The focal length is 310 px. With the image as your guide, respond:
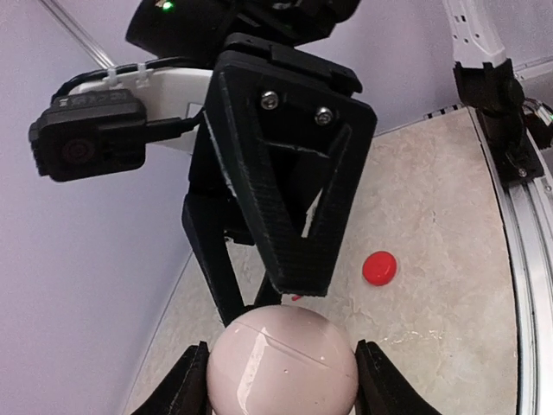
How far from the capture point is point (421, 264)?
36.8cm

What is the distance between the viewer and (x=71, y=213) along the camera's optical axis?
0.591 m

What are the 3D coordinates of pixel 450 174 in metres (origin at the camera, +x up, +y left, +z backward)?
(0.053, -0.272, -0.426)

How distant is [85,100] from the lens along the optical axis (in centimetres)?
10.6

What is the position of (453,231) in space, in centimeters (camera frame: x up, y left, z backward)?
(-3.1, -23.7, -36.6)

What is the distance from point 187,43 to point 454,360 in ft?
1.220

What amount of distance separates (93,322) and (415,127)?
2.654 ft

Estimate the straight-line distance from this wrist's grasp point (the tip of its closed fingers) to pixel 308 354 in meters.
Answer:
0.017

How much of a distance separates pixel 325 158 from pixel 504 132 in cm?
39.3

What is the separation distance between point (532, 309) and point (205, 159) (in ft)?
1.129

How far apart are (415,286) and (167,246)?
633 mm

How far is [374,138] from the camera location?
0.620 m

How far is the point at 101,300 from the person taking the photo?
600 millimetres

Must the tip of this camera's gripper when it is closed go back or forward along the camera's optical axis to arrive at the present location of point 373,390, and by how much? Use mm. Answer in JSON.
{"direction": "back", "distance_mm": 23}

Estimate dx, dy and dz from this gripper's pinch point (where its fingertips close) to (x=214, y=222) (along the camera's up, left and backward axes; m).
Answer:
(0.043, 0.033, -0.058)

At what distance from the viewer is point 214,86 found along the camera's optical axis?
99 mm

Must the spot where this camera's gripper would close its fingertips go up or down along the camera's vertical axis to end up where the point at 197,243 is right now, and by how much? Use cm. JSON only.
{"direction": "up", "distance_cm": 3.3}

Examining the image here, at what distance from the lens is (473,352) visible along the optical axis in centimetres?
25.3

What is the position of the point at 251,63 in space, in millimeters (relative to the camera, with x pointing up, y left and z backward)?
(53, 9, -103)

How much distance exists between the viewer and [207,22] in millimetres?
156

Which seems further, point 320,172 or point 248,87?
point 320,172

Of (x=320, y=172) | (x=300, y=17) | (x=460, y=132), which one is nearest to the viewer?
(x=320, y=172)

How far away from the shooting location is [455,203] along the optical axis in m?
0.388

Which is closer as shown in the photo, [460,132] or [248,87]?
[248,87]

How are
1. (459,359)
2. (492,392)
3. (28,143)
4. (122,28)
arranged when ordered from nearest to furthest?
(492,392), (459,359), (28,143), (122,28)

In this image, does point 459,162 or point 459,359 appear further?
point 459,162

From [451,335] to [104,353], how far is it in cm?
68.2
